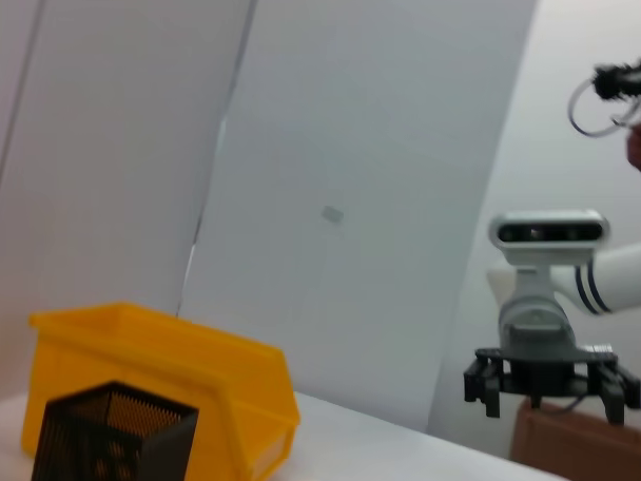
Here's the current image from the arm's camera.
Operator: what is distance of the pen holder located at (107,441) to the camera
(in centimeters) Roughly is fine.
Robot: 39 cm
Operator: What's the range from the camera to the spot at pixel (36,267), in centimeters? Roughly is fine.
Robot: 68 cm
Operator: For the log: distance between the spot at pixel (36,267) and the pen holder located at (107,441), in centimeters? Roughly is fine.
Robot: 35 cm
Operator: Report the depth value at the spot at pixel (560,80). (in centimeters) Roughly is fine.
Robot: 225 cm
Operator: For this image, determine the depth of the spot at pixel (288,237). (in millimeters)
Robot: 990 mm
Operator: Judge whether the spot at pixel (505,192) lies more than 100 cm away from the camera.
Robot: Yep
